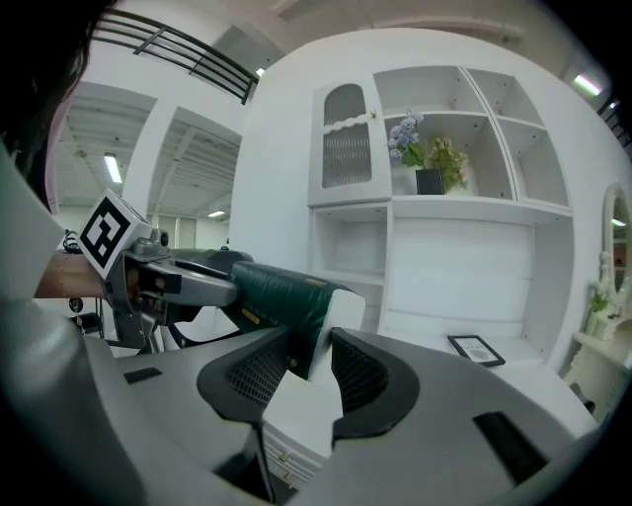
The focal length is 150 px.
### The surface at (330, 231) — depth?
66.2 cm

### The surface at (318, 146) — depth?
52.1 cm

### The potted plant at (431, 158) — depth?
40.8 cm

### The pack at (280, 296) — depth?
11.3 cm

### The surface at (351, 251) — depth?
71.9 cm

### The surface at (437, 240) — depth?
52.1 cm

